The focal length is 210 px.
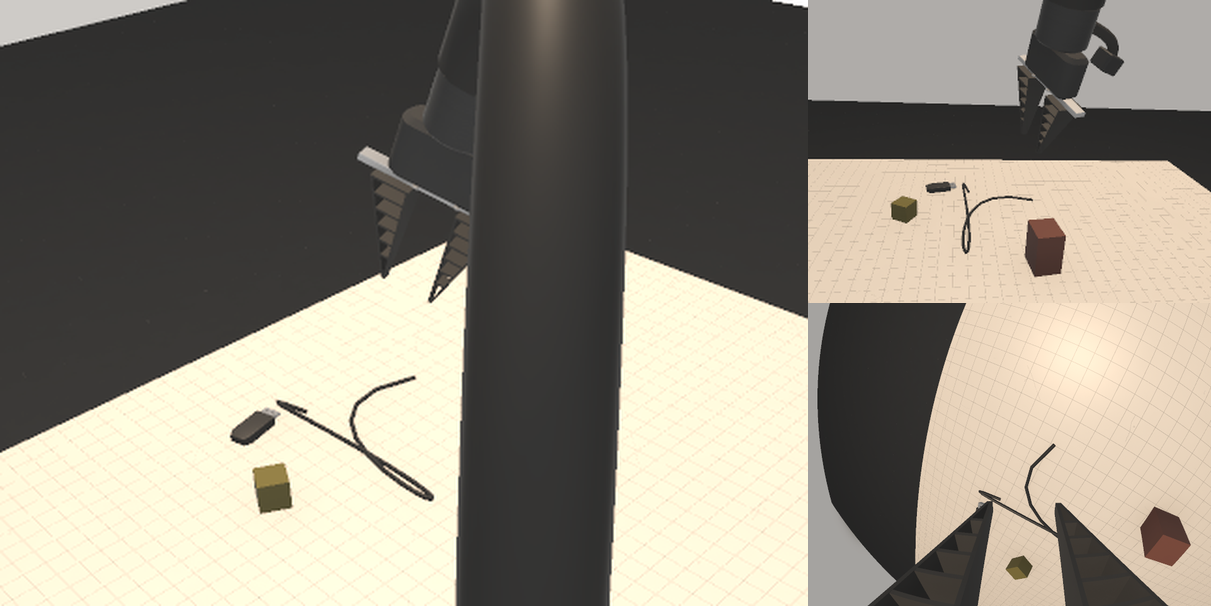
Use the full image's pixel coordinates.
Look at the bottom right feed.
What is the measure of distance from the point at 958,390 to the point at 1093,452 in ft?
0.540

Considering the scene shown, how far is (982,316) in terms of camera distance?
19.2 cm

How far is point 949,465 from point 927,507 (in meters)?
0.108

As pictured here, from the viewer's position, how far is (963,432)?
9.68 inches

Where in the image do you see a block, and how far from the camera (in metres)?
[1164, 537], 0.134 metres

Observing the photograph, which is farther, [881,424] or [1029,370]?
[881,424]

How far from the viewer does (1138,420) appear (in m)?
0.161

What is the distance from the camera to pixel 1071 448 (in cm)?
19.7

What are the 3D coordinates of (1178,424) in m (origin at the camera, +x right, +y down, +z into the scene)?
(0.153, -0.028, 0.144)

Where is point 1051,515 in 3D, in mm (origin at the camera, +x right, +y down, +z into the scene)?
(47, 69, 229)

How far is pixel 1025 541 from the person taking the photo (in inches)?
10.15

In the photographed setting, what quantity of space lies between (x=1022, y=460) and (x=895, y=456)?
2.053 m

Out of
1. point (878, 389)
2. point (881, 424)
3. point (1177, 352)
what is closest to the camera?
point (1177, 352)

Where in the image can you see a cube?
(1019, 568)

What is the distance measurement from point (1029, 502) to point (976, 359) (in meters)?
0.171

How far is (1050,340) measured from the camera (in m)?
0.173

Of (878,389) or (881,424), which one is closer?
(878,389)

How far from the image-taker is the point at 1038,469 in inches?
8.62

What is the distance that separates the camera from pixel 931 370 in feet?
4.616
